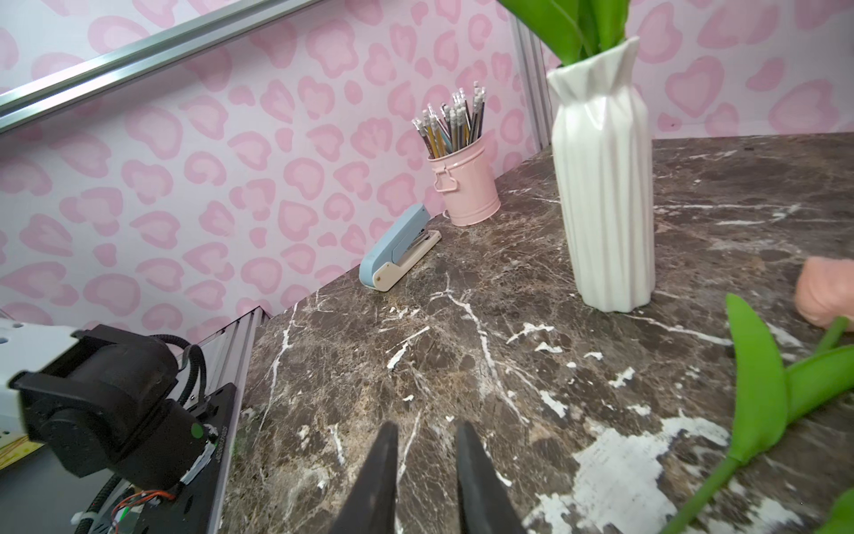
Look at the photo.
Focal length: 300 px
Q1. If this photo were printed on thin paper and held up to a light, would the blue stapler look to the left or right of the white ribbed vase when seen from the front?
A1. Left.

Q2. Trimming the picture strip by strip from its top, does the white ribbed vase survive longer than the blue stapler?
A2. No.

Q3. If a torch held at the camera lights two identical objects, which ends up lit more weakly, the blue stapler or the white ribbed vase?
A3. The blue stapler.

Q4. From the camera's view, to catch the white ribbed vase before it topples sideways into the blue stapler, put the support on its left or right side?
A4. Left.

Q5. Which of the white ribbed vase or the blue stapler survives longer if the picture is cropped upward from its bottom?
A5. The white ribbed vase.

